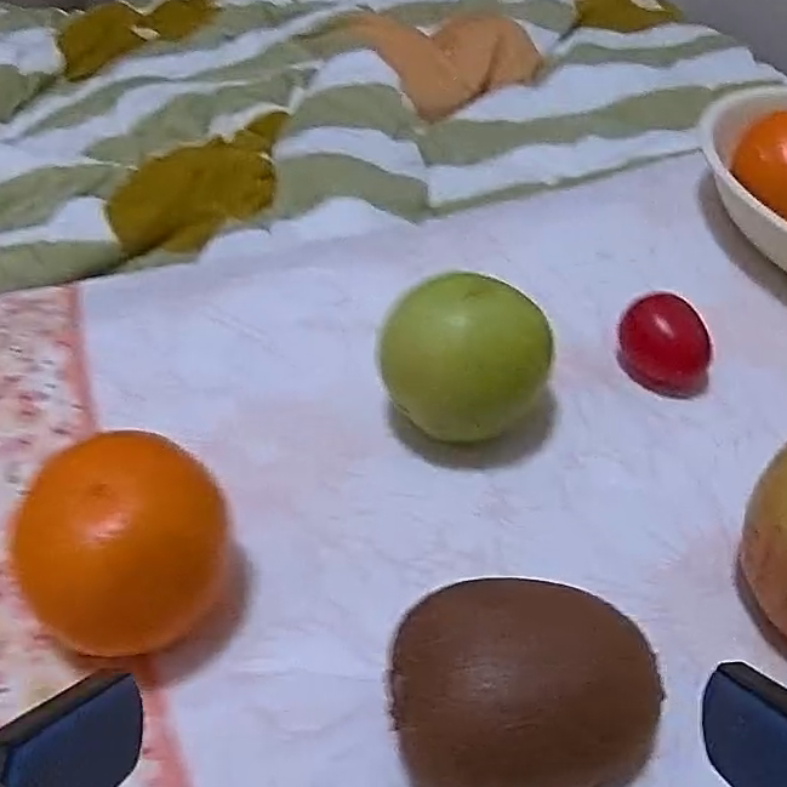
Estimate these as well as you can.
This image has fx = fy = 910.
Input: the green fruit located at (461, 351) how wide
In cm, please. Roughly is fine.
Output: The green fruit located at (461, 351): about 5 cm.
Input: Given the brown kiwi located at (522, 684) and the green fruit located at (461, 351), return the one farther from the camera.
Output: The green fruit is the more distant one.
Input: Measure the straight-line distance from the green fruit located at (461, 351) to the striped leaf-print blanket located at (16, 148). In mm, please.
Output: I get 687 mm.
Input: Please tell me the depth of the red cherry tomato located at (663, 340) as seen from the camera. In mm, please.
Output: The camera is 294 mm from the red cherry tomato located at (663, 340).
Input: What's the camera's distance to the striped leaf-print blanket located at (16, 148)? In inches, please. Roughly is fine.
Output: Close to 30 in.
